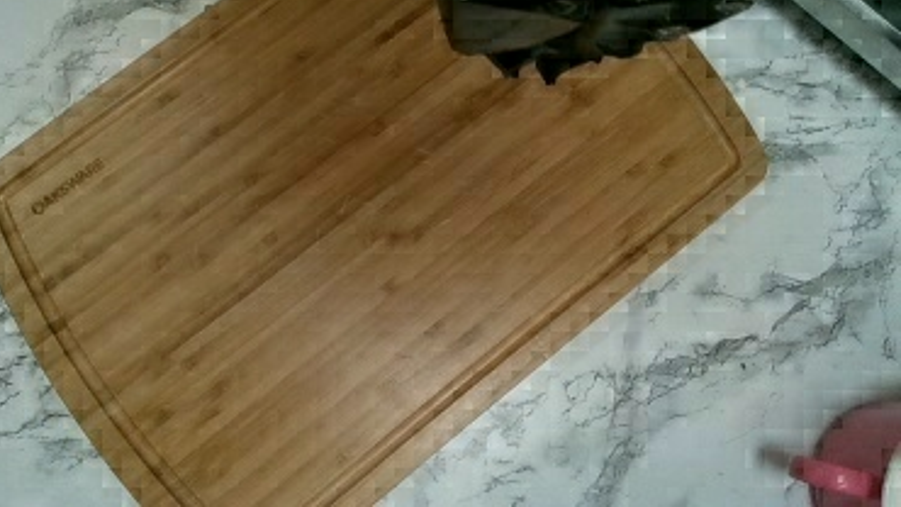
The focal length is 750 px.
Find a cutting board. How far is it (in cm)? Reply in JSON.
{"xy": [356, 262], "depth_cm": 44.1}
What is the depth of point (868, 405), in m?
0.427
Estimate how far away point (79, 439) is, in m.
0.432
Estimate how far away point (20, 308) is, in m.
0.445
